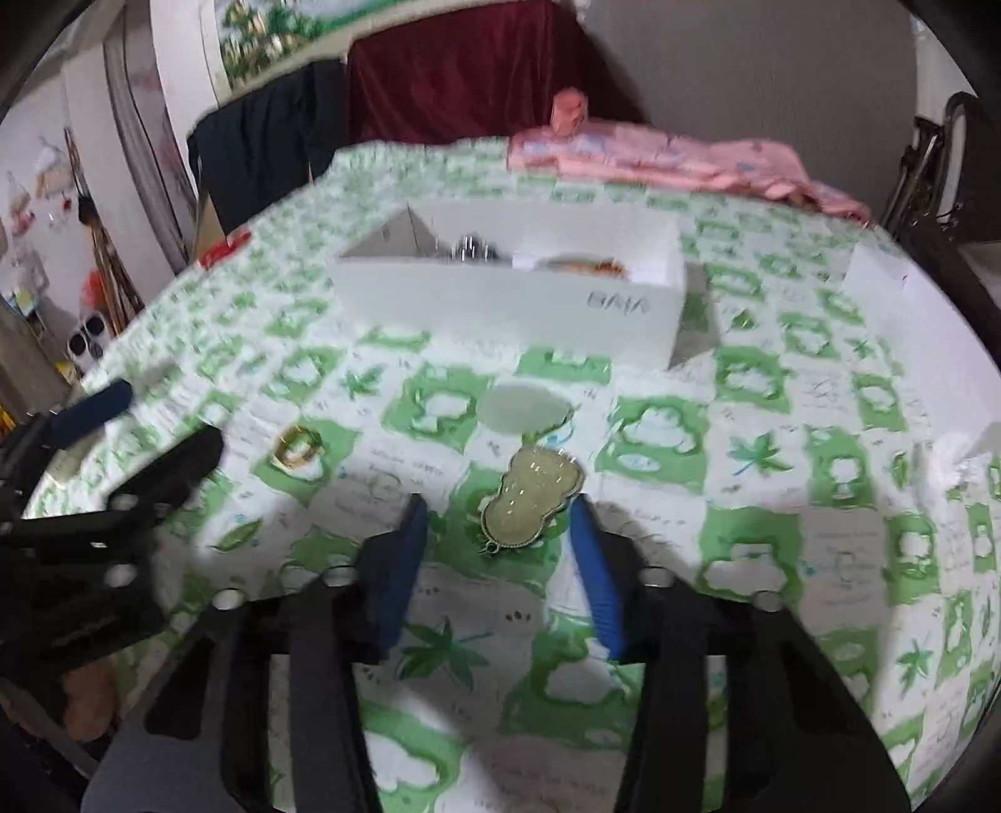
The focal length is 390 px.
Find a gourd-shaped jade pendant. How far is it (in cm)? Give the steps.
Pixel: (532, 500)
Endpoints: (499, 485), (551, 519)
Span in pixels = sqrt((551 - 499)^2 + (519 - 485)^2) = 62 px
Actual span ≈ 2.3 cm
Distance from the camera = focal length * actual span / span in pixels = 390 * 2.3 / 62 = 14.5 cm
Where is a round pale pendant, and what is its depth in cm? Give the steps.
Pixel: (523, 410)
Endpoints: (477, 406), (570, 415)
Span in pixels = sqrt((570 - 477)^2 + (415 - 406)^2) = 93 px
Actual span ≈ 4.0 cm
Distance from the camera = focal length * actual span / span in pixels = 390 * 4.0 / 93 = 16.8 cm
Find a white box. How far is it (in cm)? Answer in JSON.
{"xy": [518, 307], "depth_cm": 17.2}
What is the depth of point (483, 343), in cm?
19.4
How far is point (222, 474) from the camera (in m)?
0.154
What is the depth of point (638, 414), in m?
0.153
